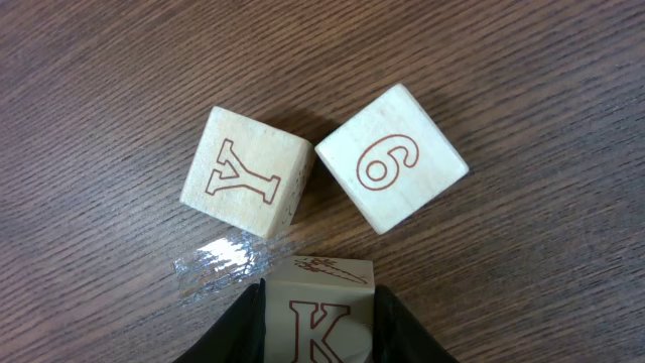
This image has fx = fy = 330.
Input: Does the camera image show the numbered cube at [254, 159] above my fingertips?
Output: Yes.
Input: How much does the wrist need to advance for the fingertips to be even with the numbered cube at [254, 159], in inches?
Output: Around 0.5 in forward.
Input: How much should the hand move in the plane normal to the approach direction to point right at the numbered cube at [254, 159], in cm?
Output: It's 1.8 cm left and 3.8 cm up.
